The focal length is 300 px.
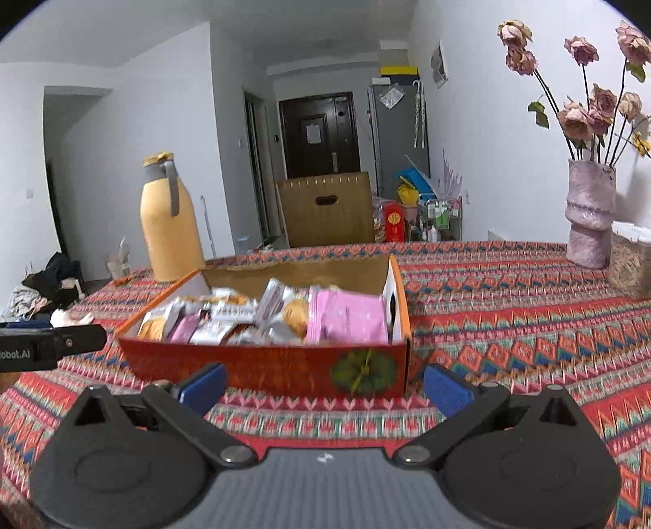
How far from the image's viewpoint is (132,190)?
2.693 meters

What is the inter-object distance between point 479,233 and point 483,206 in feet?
0.568

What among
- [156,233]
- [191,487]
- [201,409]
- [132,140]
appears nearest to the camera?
[191,487]

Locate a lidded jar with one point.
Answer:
[630,260]

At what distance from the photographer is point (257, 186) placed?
3553mm

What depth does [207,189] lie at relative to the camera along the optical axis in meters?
2.661

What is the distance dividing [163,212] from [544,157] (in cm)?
119.5

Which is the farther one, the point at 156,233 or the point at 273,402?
the point at 156,233

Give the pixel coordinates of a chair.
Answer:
[325,212]

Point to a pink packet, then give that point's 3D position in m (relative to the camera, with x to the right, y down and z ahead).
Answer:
(346, 318), at (0.019, 0.024, 0.302)

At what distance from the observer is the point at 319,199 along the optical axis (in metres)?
1.223

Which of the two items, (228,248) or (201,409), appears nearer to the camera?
(201,409)

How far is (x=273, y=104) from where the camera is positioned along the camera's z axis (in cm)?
395.1

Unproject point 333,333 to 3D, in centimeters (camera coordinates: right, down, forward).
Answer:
(0.6, 3.7, 28.8)

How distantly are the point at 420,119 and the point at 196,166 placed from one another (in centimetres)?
224.8

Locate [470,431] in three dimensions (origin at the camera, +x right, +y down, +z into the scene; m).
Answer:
(0.035, 0.034, 0.063)

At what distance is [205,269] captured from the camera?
19.32 inches

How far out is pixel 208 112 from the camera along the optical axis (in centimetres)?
232.9

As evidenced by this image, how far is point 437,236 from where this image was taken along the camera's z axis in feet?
6.608

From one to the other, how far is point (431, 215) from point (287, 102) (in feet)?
11.787
